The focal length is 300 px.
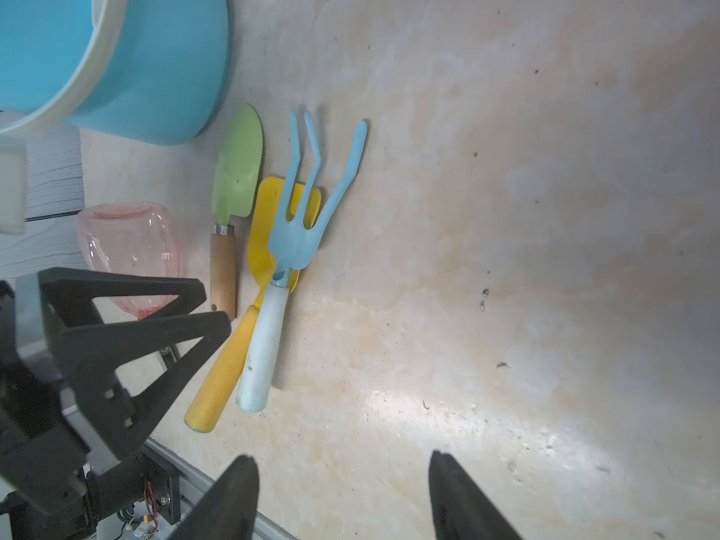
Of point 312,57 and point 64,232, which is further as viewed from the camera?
point 64,232

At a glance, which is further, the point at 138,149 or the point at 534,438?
the point at 138,149

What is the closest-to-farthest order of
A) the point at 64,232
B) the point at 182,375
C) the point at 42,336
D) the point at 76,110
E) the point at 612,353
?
the point at 42,336
the point at 612,353
the point at 182,375
the point at 76,110
the point at 64,232

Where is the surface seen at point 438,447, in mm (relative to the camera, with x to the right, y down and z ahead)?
(46, 100, 179)

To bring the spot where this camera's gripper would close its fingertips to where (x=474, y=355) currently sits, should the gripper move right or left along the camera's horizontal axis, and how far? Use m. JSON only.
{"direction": "right", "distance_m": 0.067}

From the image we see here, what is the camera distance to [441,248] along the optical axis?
176 mm

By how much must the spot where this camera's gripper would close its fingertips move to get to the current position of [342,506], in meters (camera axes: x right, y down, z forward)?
(-0.009, 0.112, 0.128)

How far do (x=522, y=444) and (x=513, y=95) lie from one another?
162mm

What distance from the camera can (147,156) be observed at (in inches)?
14.92

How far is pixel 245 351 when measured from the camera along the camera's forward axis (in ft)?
0.770

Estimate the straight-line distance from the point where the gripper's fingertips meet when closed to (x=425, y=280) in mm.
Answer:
110

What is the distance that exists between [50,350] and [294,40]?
237mm

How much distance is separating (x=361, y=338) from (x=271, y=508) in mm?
192

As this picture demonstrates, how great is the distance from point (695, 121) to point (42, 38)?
1.085 feet

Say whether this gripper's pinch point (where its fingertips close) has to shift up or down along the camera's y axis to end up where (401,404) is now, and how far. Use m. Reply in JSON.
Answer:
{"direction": "down", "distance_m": 0.025}

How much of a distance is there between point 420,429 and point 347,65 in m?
0.225

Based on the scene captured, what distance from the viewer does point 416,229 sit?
0.184 m

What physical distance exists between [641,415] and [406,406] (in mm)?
109

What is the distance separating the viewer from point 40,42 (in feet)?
0.591

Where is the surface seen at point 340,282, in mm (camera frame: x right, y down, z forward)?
(-14, 9, 215)

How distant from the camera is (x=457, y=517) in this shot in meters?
0.069

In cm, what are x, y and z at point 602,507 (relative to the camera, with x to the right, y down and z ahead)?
(10.9, 10.0, 13.7)

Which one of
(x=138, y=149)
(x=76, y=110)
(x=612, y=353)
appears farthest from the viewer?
(x=138, y=149)

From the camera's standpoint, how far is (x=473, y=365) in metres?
0.167

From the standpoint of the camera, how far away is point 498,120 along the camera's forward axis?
0.159 m

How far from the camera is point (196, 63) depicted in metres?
0.248

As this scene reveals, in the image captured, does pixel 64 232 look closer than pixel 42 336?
No
